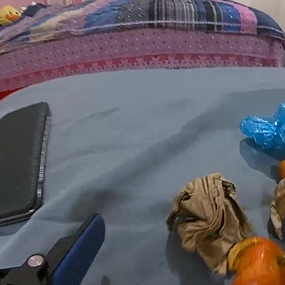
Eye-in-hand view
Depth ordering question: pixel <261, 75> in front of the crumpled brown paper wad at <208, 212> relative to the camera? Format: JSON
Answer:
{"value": false}
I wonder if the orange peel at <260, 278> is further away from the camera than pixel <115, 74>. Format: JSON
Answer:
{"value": false}
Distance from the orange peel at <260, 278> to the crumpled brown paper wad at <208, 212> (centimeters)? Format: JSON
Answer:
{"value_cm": 4.8}
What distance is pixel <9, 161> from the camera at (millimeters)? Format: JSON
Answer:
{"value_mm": 190}
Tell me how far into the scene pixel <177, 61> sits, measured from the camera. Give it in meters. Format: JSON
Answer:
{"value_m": 1.023}
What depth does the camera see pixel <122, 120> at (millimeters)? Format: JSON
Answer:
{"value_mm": 231}
